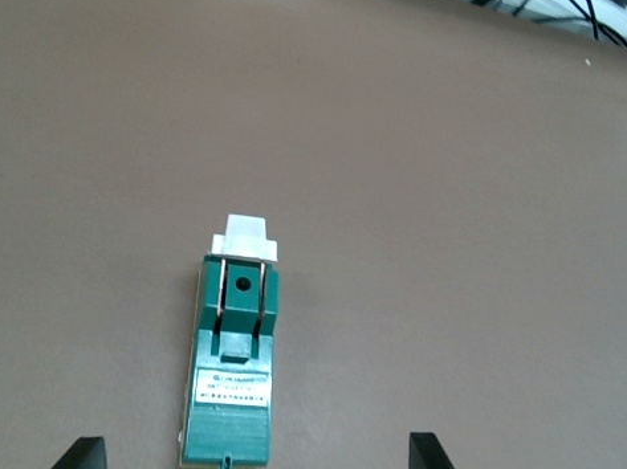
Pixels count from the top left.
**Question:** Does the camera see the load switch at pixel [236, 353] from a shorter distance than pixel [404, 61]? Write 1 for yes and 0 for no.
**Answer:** 1

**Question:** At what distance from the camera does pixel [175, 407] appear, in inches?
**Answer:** 10.9in

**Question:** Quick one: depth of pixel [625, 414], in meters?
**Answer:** 0.367m

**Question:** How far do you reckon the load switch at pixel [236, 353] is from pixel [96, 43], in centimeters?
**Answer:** 28.1cm

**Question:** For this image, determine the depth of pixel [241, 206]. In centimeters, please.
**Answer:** 36.0cm

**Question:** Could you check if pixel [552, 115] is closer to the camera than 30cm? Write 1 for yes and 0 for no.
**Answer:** 0

